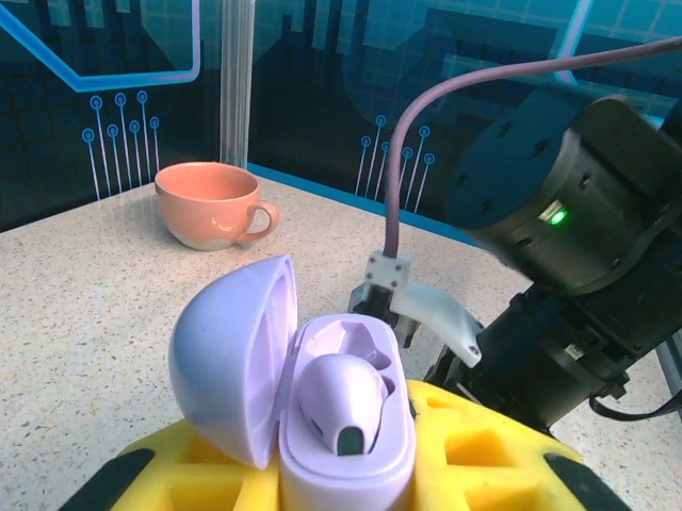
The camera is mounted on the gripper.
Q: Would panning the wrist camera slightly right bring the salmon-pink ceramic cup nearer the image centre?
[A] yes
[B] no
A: [B] no
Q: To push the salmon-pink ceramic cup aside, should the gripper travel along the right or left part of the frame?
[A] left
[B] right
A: [A] left
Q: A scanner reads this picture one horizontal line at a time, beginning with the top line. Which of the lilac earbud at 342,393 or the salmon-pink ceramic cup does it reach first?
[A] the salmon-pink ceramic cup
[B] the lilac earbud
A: [A] the salmon-pink ceramic cup
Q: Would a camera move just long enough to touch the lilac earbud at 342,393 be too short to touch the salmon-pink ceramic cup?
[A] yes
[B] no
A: [A] yes
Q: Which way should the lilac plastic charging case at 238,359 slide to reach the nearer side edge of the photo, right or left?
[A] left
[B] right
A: [A] left
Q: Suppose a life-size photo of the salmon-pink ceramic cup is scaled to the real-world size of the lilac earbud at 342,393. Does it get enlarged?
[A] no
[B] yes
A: [A] no
